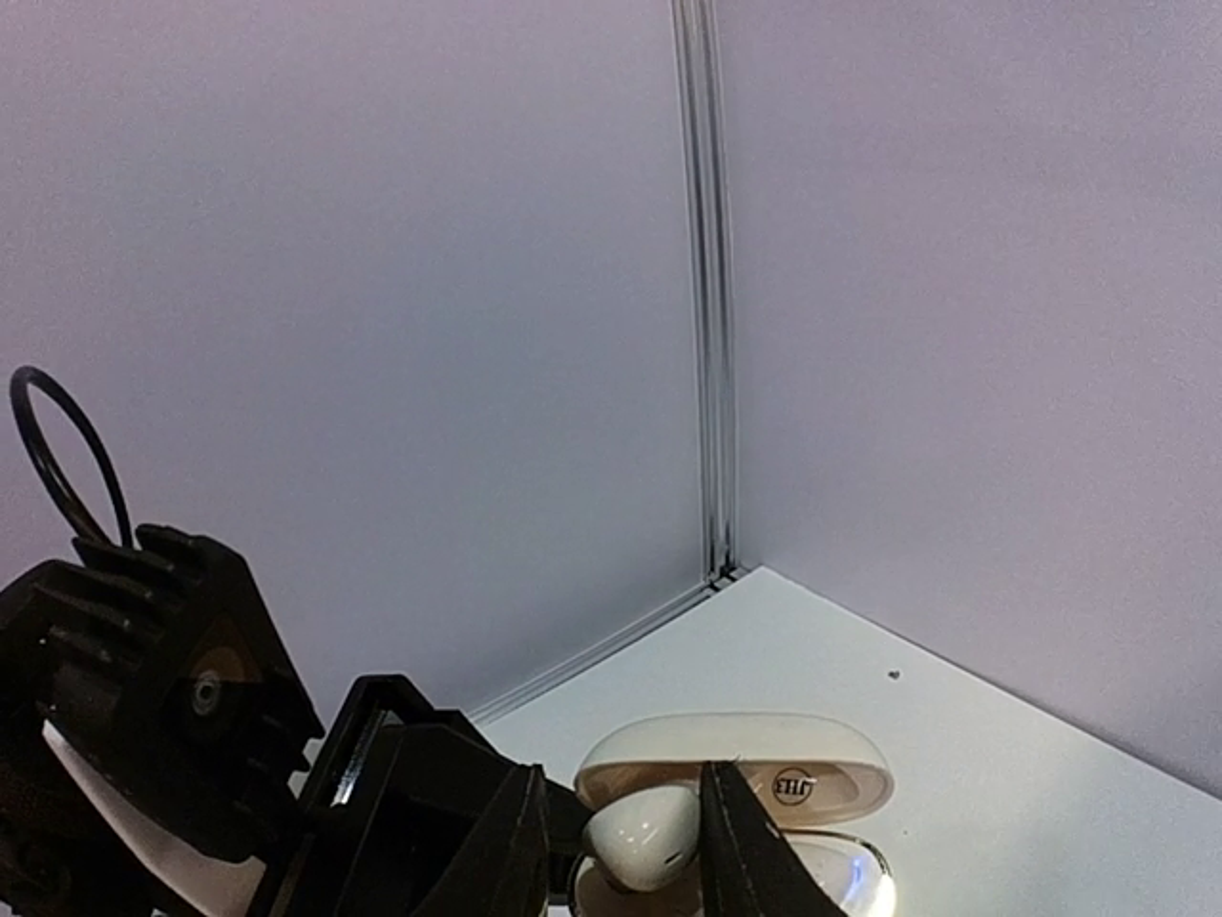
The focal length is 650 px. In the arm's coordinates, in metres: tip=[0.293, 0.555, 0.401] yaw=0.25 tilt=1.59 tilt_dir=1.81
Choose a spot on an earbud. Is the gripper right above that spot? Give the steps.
Earbud: at (642, 839)
Where the gripper would land: (621, 792)
Offset right in the picture ≈ 0.004 m
Offset up in the picture ≈ -0.010 m
Picture right, in the arm's axes = (cos(yaw), sin(yaw)) = (cos(0.25), sin(0.25)) = (0.969, 0.247)
Picture up, in the arm's axes = (-sin(yaw), cos(yaw)) = (-0.247, 0.969)
Move = offset right × picture right + offset up × picture up = 0.004 × (0.969, 0.247) + (-0.010) × (-0.247, 0.969) = (0.006, -0.009) m
New position = tip + move = (0.293, 0.555) + (0.006, -0.009) = (0.299, 0.546) m
Length of the move = √(0.006² + (-0.009)²) = 0.011 m
Lined up (within 0.02 m)? 0.011 < 0.02, so yes
